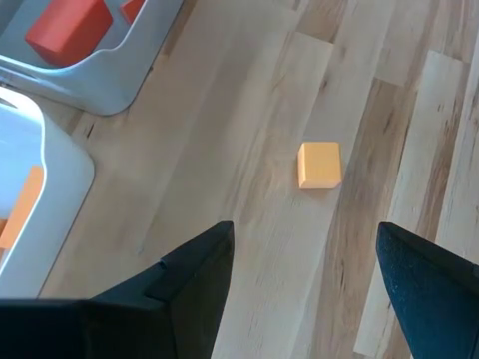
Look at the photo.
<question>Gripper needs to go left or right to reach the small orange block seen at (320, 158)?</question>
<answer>right</answer>
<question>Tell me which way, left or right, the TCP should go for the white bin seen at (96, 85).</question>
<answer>left</answer>
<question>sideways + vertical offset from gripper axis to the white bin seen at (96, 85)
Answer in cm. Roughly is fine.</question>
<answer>left: 14 centimeters, up: 4 centimeters</answer>
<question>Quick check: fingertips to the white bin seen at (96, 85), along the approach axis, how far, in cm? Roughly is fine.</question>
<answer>13 centimeters</answer>
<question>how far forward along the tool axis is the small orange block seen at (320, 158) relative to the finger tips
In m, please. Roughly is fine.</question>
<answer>0.14 meters</answer>
